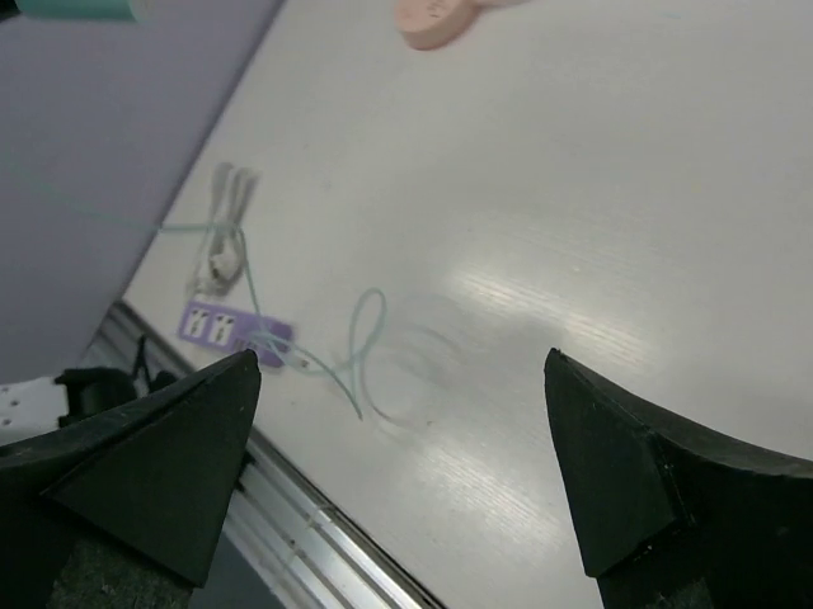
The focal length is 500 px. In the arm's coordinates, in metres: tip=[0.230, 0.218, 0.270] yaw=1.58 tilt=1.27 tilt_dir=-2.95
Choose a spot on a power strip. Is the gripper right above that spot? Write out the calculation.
Power strip: at (235, 330)
Spot straight below the gripper: (598, 432)
Error right in the picture ~ -0.363 m
Error up in the picture ~ 0.122 m
Picture right, in the arm's axes = (cos(yaw), sin(yaw)) = (cos(1.58), sin(1.58)) = (-0.009, 1.000)
Picture up, in the arm's axes = (-sin(yaw), cos(yaw)) = (-1.000, -0.009)
Move = error right * picture right + error up * picture up = -0.363 * (-0.009, 1.000) + 0.122 * (-1.000, -0.009) = (-0.119, -0.364) m
New position = tip + move = (0.230, 0.218) + (-0.119, -0.364) = (0.111, -0.146) m
Distance to move = sqrt((-0.119)**2 + (-0.364)**2) = 0.383 m
Lined up (within 0.02 m)? 0.383 >= 0.02, so no
